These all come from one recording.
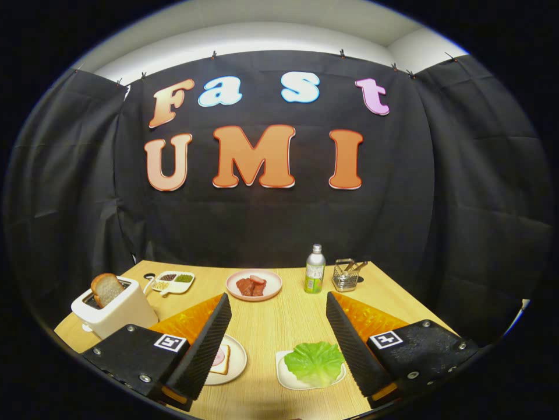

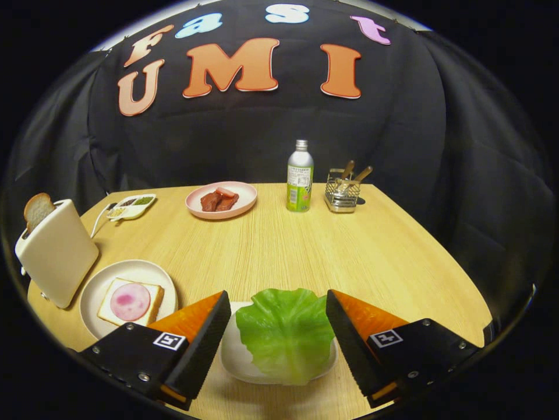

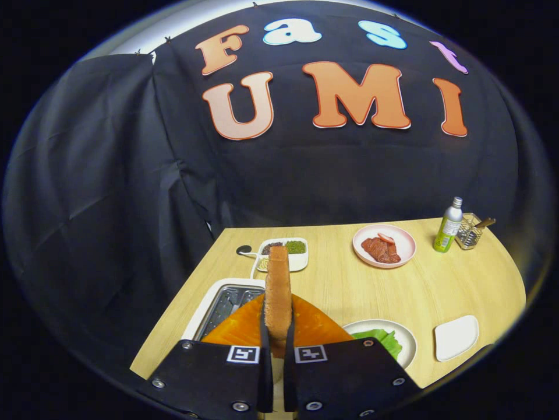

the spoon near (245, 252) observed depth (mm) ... 604
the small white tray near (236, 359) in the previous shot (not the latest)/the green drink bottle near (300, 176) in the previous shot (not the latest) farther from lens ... green drink bottle
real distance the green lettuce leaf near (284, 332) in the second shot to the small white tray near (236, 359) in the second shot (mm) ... 72
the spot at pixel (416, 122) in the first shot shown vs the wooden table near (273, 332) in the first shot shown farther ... spot at pixel (416, 122) in the first shot shown
